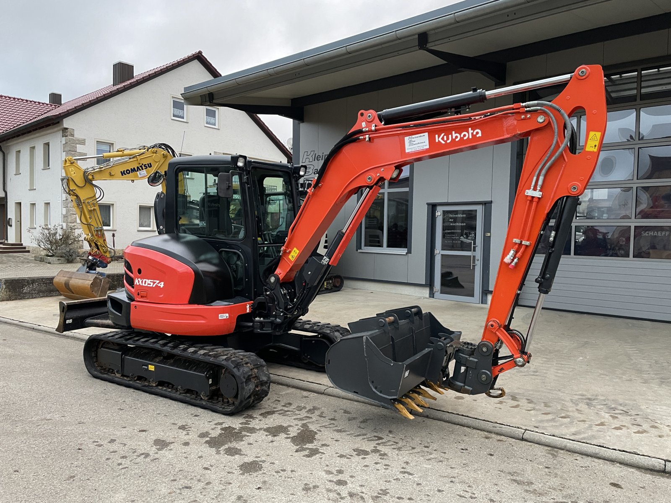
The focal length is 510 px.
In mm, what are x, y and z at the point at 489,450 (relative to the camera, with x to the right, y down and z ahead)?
(1228, 1588, 4098)

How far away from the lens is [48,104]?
96.5 ft

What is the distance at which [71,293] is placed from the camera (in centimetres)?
1114

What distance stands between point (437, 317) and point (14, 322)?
749cm

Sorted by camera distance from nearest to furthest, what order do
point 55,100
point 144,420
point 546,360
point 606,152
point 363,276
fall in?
point 144,420 < point 546,360 < point 606,152 < point 363,276 < point 55,100

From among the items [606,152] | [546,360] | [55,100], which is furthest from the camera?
[55,100]

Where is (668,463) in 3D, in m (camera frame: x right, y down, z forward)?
(2.48, 1.58, 3.84)

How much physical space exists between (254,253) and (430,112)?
230cm

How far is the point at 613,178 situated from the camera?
938 centimetres

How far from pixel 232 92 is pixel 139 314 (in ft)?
25.6

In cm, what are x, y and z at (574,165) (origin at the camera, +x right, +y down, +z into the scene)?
(172, -62, 370)

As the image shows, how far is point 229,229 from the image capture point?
550cm

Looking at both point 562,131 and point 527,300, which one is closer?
point 562,131

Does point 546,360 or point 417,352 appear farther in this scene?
point 546,360

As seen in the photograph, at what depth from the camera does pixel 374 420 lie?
15.5 ft

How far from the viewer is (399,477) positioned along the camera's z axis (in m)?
3.61

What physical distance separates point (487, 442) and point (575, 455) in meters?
0.66

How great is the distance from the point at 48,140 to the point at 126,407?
67.2 feet

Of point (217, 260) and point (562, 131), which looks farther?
point (217, 260)

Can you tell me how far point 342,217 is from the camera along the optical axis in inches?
509

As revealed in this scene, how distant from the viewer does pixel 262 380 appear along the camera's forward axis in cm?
481

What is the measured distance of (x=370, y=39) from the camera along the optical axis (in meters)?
8.85

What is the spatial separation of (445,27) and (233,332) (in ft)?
19.0
